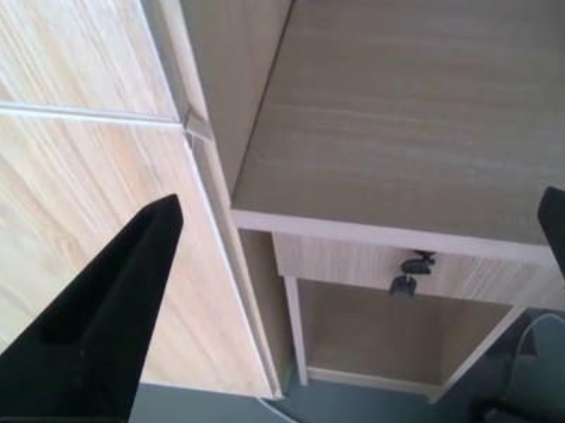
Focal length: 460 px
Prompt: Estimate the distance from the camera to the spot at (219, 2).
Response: Depth: 28.6 centimeters.

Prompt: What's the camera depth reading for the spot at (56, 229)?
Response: 39.8 centimeters from the camera.

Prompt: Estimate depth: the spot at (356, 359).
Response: About 80.2 centimeters from the camera.

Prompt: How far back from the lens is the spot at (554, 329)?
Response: It's roughly 90.5 centimeters from the lens.

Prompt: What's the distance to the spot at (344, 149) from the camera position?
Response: Close to 38.5 centimeters.

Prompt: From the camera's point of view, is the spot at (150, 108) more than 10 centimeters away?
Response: Yes.

